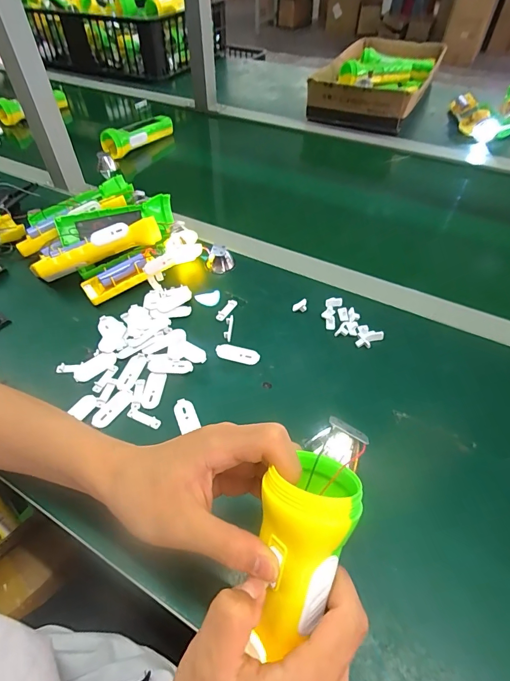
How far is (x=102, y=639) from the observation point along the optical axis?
0.359 m

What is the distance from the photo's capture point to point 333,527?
0.180 meters

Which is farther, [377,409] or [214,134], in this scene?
[214,134]

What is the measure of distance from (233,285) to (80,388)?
233mm

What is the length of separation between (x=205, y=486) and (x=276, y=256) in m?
0.420

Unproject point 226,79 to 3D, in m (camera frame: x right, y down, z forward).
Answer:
(-0.092, -0.811, 1.211)

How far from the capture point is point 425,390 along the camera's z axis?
1.322 feet

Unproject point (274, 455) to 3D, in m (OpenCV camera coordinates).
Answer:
(0.010, 0.060, 0.197)

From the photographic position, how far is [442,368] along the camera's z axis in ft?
1.375

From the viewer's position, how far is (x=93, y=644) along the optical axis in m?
0.353

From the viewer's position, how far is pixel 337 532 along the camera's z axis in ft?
0.594

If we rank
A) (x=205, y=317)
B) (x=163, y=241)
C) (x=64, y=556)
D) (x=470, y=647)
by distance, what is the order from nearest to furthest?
(x=470, y=647)
(x=205, y=317)
(x=163, y=241)
(x=64, y=556)

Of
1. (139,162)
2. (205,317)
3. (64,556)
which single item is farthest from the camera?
(139,162)

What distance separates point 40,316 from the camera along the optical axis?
1.601ft

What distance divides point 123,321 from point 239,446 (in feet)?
1.044

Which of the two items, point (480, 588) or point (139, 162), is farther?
point (139, 162)

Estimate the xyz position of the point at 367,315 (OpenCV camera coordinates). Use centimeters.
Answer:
(13.6, -3.1, 47.2)

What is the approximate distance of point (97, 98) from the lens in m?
1.185

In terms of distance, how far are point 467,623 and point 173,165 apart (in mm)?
884

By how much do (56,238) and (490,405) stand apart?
56.2 cm

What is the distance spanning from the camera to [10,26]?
0.544 m

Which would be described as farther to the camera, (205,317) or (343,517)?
(205,317)

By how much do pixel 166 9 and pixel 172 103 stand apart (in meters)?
0.283
